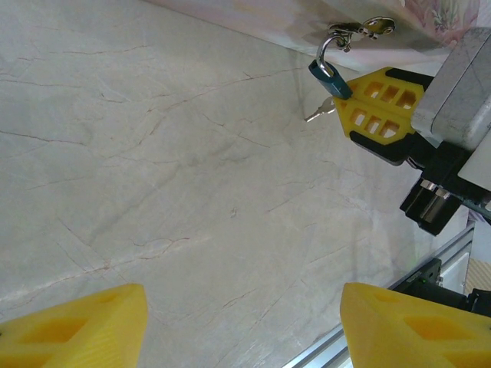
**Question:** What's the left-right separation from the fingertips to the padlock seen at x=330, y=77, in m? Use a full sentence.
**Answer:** The TCP must translate sideways to align with the padlock seen at x=330, y=77, by 0.054 meters to the right.

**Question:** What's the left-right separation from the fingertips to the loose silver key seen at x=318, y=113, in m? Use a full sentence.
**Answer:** The TCP must translate sideways to align with the loose silver key seen at x=318, y=113, by 0.065 meters to the right.

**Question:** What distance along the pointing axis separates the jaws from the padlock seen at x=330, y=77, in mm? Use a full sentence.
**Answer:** The forward distance from the fingertips along the tool axis to the padlock seen at x=330, y=77 is 126 millimeters.

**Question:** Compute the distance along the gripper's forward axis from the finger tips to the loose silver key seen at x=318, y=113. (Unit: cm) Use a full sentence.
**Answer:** Measured along the approach axis, the fingertips are short of the loose silver key seen at x=318, y=113 by 18.7 centimeters.

